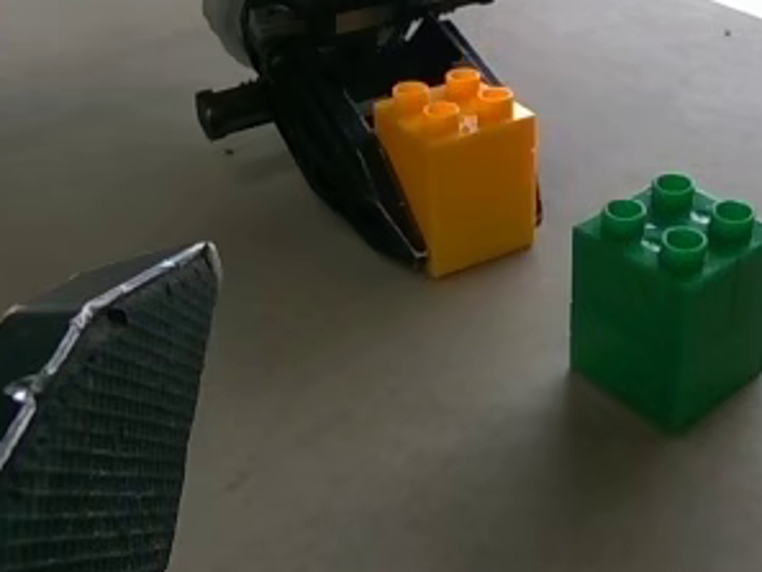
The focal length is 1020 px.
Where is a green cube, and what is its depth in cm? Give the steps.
Location: (673, 262)
Endpoints: (655, 423), (684, 178)
Size in the image = √((684 - 655)² + (423 - 178)²) = 247 px
Real size ≈ 5.1 cm
Depth = focal length · real size / size in the image = 1020 · 5.1 / 247 = 21.1 cm
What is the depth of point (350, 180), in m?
0.265
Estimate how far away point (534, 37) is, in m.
0.386
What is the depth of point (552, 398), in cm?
22.0
